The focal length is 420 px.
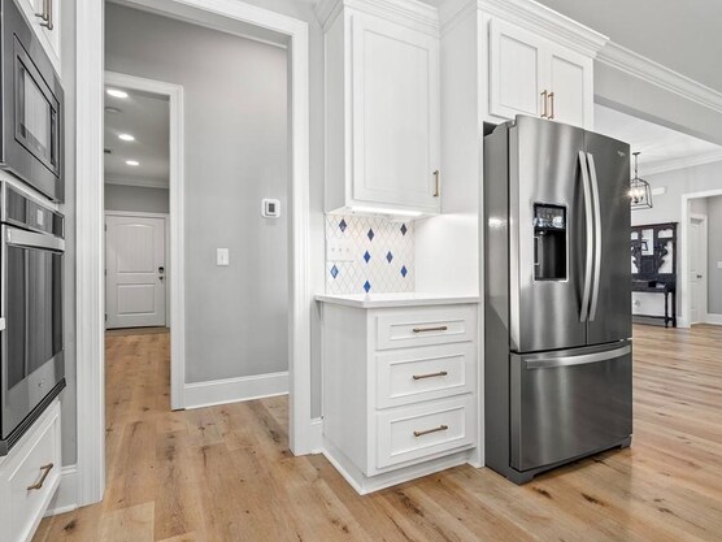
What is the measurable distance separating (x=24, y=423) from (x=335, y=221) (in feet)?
5.15

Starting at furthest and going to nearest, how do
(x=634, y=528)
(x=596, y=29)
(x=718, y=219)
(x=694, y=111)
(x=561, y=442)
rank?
(x=718, y=219), (x=694, y=111), (x=596, y=29), (x=561, y=442), (x=634, y=528)

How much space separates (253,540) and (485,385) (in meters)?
1.22

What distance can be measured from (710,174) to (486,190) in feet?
24.0

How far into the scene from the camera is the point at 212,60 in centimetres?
322

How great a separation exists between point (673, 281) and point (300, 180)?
7.71 metres

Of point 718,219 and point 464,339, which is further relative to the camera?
point 718,219

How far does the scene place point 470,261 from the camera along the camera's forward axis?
215 centimetres

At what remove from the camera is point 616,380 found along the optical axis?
2.22 m

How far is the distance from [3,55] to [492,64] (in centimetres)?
194

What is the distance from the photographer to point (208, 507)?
177cm

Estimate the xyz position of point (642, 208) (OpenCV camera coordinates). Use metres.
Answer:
(5.34, -1.19, 7.90)

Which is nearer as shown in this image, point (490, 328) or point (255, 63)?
point (490, 328)

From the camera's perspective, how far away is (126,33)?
118 inches

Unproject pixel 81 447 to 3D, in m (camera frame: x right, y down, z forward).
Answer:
(-1.15, 0.73, 1.80)

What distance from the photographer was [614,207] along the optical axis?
2.23m

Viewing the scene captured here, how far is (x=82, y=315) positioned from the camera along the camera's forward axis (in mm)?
1790

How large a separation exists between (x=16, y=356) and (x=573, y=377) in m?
2.19

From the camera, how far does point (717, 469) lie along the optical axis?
2005mm

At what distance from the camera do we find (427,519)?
1.66 meters

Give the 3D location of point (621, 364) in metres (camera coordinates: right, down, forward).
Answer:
(1.40, 0.50, 2.25)

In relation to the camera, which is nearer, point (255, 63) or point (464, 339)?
point (464, 339)

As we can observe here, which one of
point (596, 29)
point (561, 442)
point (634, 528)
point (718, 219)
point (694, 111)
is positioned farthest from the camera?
point (718, 219)
